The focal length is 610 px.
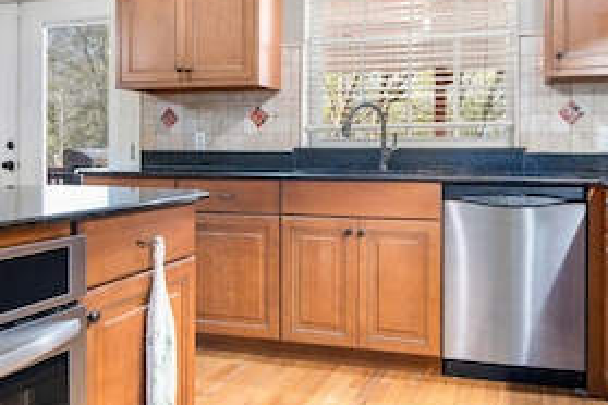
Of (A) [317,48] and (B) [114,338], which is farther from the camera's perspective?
(A) [317,48]

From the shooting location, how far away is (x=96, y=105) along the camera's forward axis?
158 inches

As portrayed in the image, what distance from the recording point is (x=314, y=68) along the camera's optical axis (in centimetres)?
347

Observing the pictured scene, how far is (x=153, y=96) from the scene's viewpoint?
3.82 m

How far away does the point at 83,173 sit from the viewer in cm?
355

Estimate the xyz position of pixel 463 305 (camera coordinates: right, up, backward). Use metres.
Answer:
(0.70, -0.44, -2.68)

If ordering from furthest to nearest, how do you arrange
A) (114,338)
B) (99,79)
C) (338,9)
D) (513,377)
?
(99,79)
(338,9)
(513,377)
(114,338)

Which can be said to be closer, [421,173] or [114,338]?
[114,338]

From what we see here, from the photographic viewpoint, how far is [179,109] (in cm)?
377

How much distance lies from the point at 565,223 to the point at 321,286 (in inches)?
44.0

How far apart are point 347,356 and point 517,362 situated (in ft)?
2.67

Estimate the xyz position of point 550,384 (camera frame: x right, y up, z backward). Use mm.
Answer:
(1049, -763, -2616)

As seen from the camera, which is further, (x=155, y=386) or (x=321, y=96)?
(x=321, y=96)

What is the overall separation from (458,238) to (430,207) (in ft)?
0.59

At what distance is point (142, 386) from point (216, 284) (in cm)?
136

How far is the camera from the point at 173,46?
3.38 metres

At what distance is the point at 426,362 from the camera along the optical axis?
9.54 ft

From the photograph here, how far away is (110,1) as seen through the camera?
3902 mm

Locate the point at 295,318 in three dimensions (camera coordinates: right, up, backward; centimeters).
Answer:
(-3, -54, -296)

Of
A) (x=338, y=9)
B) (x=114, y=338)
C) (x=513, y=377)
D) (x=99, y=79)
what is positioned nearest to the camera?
(x=114, y=338)

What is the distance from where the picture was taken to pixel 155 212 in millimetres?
1727

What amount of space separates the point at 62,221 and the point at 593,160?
2.56 metres

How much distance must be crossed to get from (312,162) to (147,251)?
1.88 m
